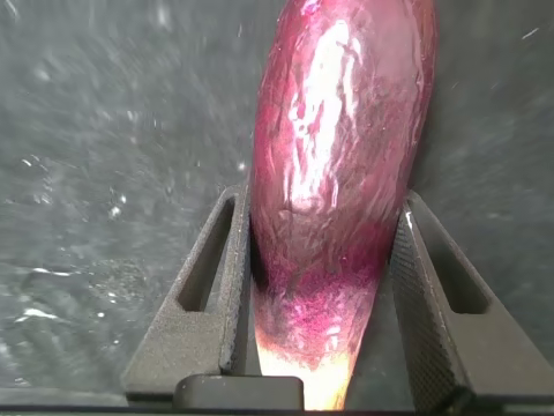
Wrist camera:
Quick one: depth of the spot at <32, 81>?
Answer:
143 mm
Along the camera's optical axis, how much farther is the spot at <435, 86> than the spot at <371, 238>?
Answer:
34 mm
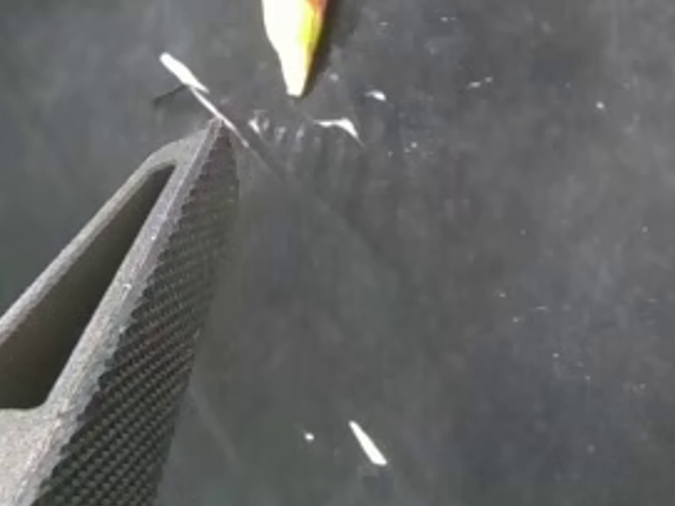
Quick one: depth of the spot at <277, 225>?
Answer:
348 mm
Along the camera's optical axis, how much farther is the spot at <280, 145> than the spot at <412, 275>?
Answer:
50 mm
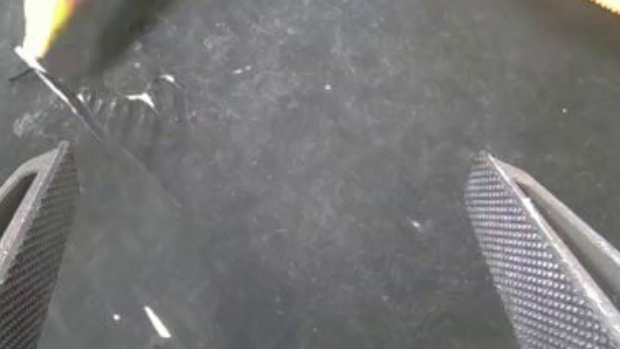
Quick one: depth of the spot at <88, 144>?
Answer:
311 mm
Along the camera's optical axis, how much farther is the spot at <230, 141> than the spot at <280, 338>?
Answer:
45 mm
